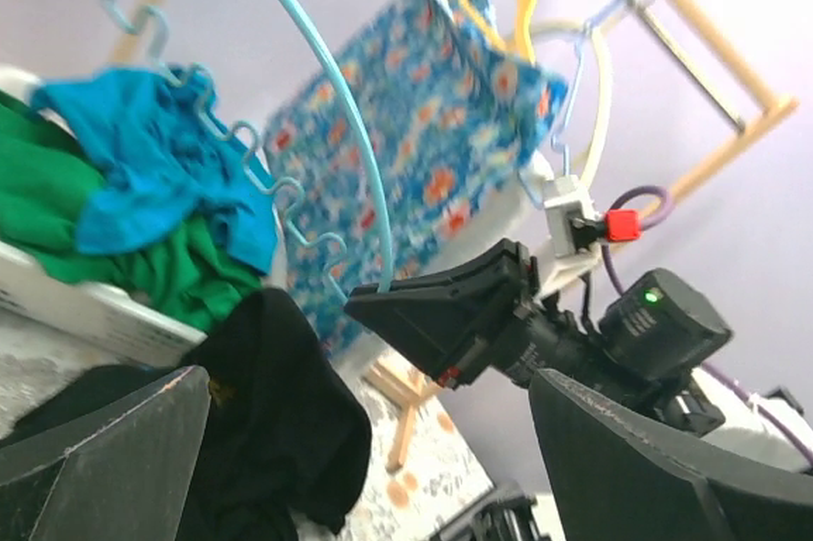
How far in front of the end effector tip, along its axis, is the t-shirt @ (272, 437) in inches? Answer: 5.0 inches
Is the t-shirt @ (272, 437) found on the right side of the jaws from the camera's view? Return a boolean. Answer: false
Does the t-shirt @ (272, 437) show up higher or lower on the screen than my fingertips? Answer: lower
